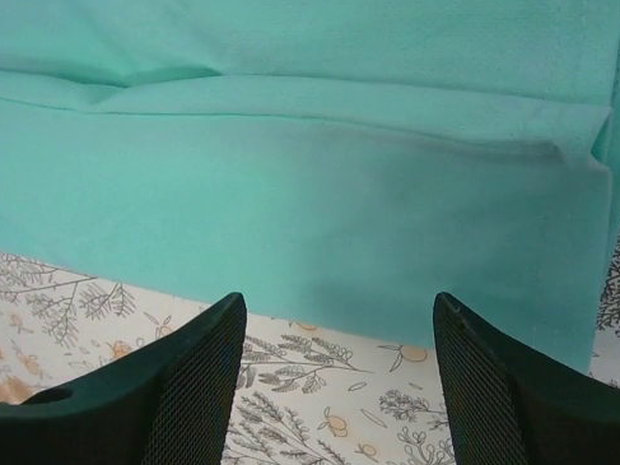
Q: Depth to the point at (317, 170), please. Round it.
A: about 18 cm
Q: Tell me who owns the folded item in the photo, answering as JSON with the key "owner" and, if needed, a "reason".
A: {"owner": null, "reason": "The photo doesn't show who owns it, so I can't tell."}
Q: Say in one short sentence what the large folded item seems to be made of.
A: It seems to be made of soft, thin woven or knit fabric.
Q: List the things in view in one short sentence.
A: A folded mint-green cloth, a pale surface printed with plants and fruit, and two black gripper fingers are in view.
